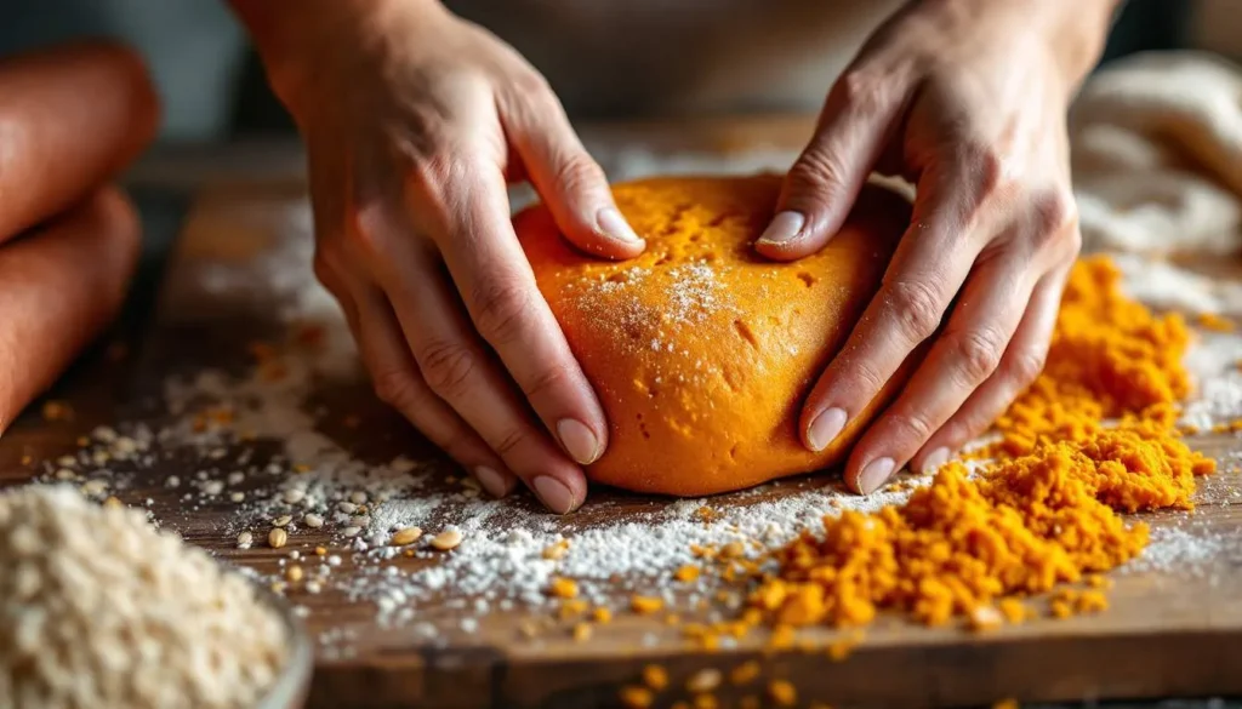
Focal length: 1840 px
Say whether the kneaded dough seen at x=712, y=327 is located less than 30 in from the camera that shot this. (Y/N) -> Y.
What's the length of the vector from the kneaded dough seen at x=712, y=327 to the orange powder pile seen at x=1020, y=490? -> 3.6 in.
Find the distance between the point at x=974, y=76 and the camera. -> 20.6 in.
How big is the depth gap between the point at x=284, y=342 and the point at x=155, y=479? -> 3.7 in.
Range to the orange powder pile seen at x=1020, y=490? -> 18.8 in.
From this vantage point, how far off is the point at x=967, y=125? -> 20.2 in.
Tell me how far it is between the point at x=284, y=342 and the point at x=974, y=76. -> 9.8 in.
